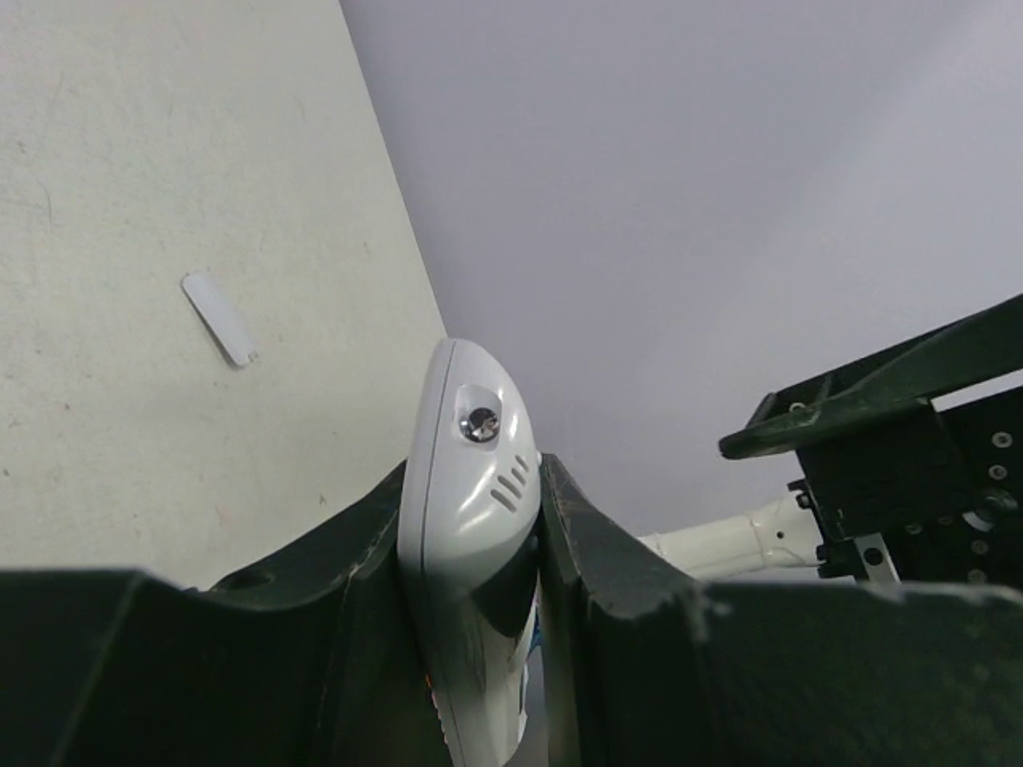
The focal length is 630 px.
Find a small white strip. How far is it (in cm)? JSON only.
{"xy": [221, 318], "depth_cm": 38.0}
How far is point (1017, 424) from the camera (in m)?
0.215
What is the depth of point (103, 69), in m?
0.346
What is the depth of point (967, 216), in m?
0.724
